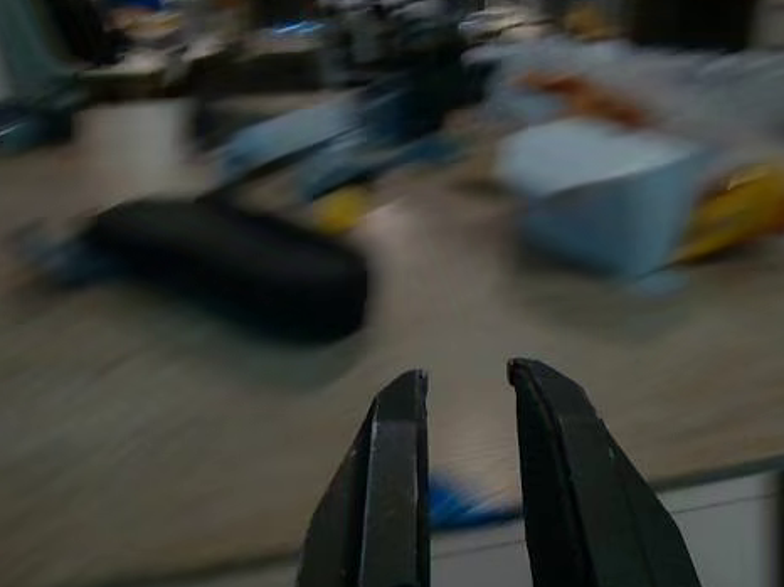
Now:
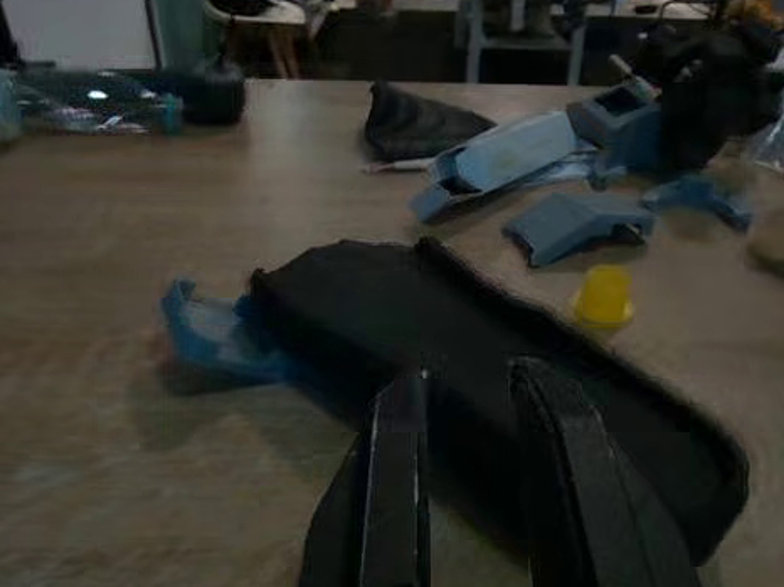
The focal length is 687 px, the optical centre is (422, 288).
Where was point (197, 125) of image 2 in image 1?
[36, 147]
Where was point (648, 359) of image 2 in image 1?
[360, 242]
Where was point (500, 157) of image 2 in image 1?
[277, 135]
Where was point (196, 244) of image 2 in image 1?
[41, 219]
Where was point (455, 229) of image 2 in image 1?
[246, 189]
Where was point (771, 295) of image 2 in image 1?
[457, 201]
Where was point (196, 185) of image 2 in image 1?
[40, 185]
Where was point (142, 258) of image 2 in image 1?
out of view
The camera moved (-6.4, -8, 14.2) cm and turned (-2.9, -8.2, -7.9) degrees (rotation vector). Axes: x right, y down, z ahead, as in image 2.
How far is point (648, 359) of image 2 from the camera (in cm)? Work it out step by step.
In image 1: (360, 242)
Lens distortion: small
With the camera's turn undone = (360, 242) rotated by (2.9, 8.2, 7.9) degrees = (468, 206)
Parallax in x = 468 - 648 = -180 px
Pixels from centre = 468 - 422 = 46 px
Depth = (focal length * move right - pixels from centre * move ahead) / parallax = (687 * (-6.4) - 46 * 14.2) / (-180) = (-4396.8 - 653.2) / (-180) = -5050 / (-180) = 28.1 cm
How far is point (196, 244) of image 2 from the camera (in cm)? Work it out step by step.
In image 1: (41, 219)
Lens distortion: small
With the camera's turn undone = (41, 219) rotated by (2.9, 8.2, 7.9) degrees = (173, 147)
Parallax in y = 147 - 244 = -97 px
Pixels from centre = 147 - 288 = -141 px
Depth = (focal length * move down - pixels from centre * move ahead) / parallax = (687 * (-8) - (-141) * 14.2) / (-97) = (-5496 - (-2002.2)) / (-97) = -3493.8 / (-97) = 36.0 cm
